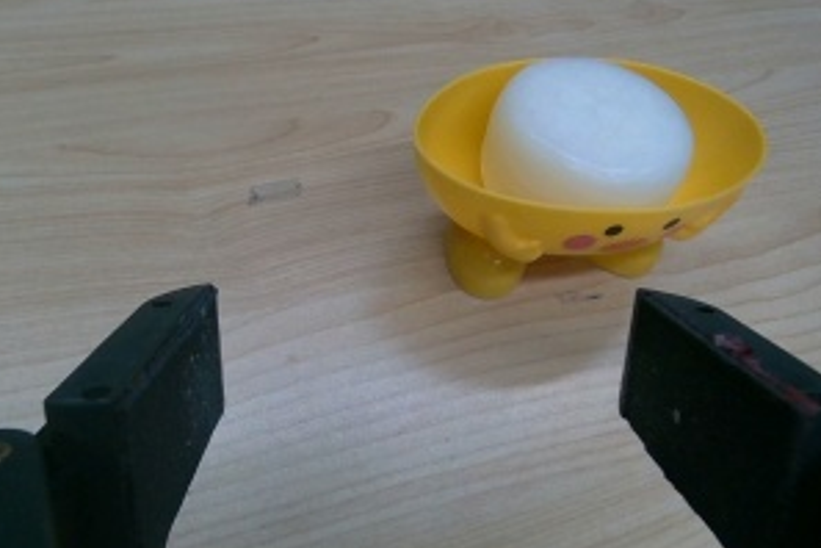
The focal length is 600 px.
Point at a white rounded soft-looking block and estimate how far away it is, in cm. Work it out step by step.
Location: (587, 131)
Opposite edges: (487, 132), (692, 132)
Apparent size = 692 - 487 = 205 px
True size ≈ 6.5 cm
Depth = focal length · true size / apparent size = 600 · 6.5 / 205 = 19.0 cm
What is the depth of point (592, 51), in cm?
32.7
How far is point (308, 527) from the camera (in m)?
0.170
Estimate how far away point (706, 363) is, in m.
0.080
